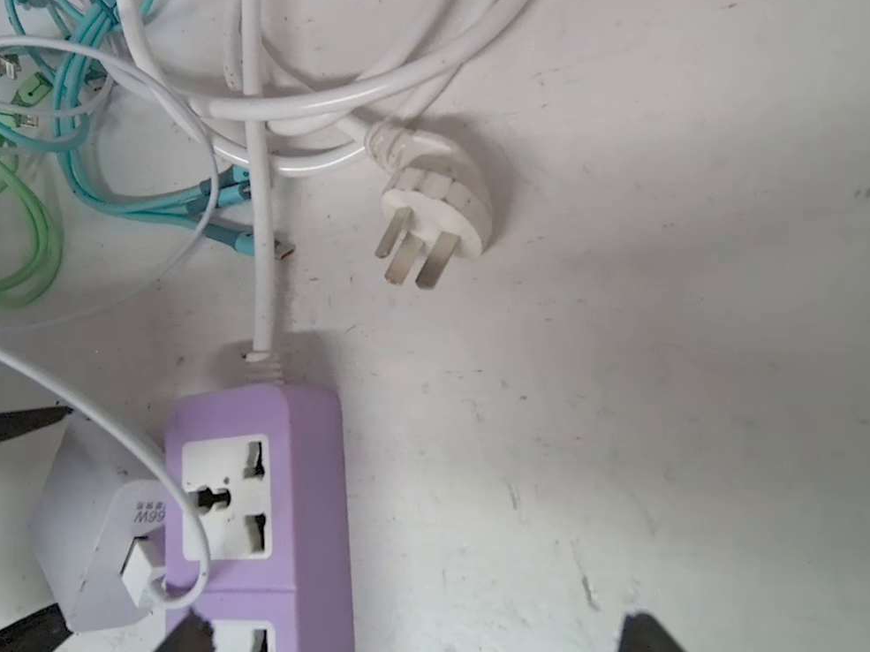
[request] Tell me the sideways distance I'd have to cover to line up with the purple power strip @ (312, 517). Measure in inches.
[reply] Left 1.2 in
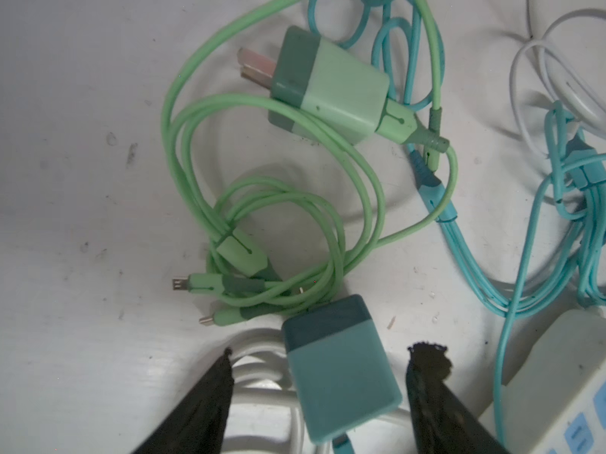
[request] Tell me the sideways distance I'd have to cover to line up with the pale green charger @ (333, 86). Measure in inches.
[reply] Right 0.3 in
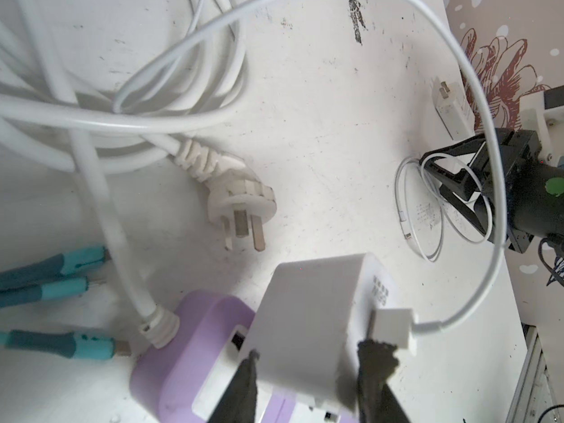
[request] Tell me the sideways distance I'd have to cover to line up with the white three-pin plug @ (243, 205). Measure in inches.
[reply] Left 1.1 in
